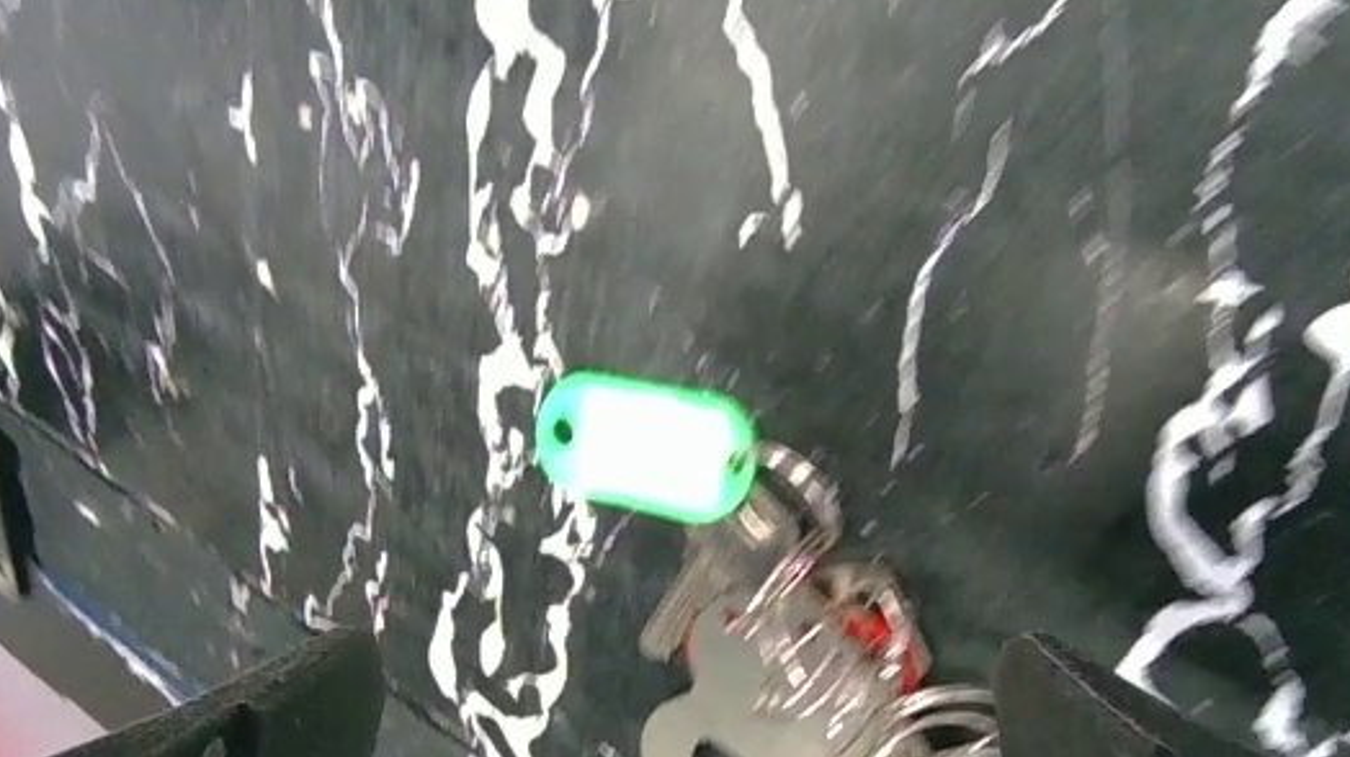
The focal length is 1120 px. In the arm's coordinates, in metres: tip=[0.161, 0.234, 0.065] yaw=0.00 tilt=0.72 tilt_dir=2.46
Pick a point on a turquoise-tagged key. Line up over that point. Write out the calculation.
Turquoise-tagged key: pixel (645, 446)
Going straight down, the gripper lands at: (866, 517)
Offset right in the image ≈ -0.042 m
Offset up in the image ≈ 0.005 m
Image right, in the arm's axes = (cos(yaw), sin(yaw)) = (cos(0.00), sin(0.00)) = (1.000, 0.000)
Image up, in the arm's axes = (-sin(yaw), cos(yaw)) = (0.000, 1.000)
Move = offset right × image right + offset up × image up = -0.042 × (1.000, 0.000) + 0.005 × (0.000, 1.000) = (-0.042, 0.005) m
New position = tip + move = (0.161, 0.234) + (-0.042, 0.005) = (0.119, 0.239) m
Length of the move = √((-0.042)² + 0.005²) = 0.042 m
Lined up before the move (within 0.02 m)? 0.042 ≥ 0.02, so no
